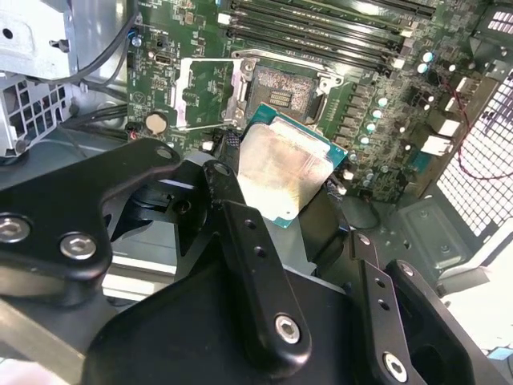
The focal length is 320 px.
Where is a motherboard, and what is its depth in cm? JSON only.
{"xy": [365, 71], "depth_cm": 28.2}
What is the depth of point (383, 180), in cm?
34.9
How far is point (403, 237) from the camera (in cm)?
29.2
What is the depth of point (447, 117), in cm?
28.0
